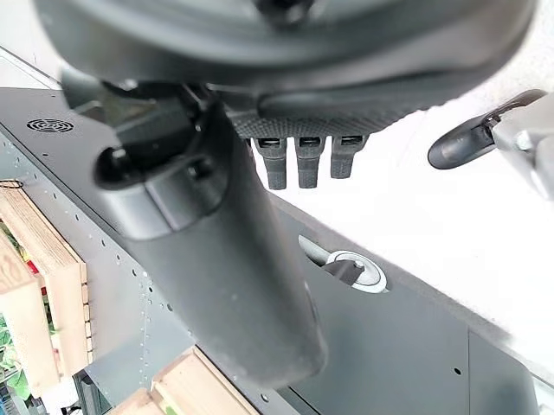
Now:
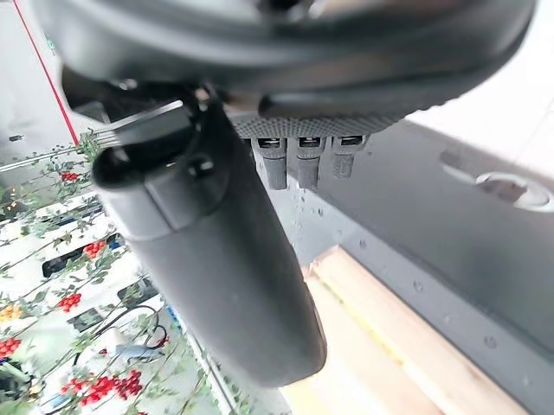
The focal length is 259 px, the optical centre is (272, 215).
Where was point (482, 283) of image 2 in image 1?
[323, 381]
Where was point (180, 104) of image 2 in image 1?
moved
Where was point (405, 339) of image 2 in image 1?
out of view
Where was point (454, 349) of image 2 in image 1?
out of view
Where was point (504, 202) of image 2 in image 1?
[347, 283]
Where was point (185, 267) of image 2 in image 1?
on the gripper
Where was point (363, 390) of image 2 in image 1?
out of view
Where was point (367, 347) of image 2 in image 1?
out of view
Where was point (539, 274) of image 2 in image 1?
[369, 362]
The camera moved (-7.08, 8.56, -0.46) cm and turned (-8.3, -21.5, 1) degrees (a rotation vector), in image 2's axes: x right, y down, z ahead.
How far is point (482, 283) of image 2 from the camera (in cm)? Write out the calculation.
Match in image 1: (323, 381)
Lens distortion: small
With the camera's turn undone = (323, 381) rotated by (8.3, 21.5, -1) degrees = (431, 351)
Shift in y = 351 - 283 = 68 px
Pixels from centre = 351 - 215 = 136 px
Depth = (focal length * move down - pixels from centre * move ahead) / shift = (259 * 8.56 - 136 * (-0.46)) / 68 = (2217.04 - (-62.56)) / 68 = 2279.6 / 68 = 33.5 cm
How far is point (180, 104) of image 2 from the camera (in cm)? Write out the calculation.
Match in image 1: it moved, so can't triangulate
Depth by eye: about 5.4 cm
